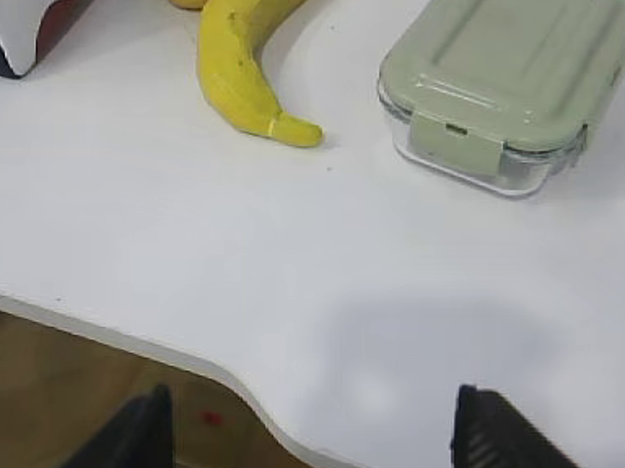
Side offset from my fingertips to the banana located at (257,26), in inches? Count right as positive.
-0.9

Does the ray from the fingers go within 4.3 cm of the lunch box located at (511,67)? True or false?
False.

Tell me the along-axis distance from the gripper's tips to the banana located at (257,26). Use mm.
378

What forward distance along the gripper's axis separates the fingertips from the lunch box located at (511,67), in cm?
29.0

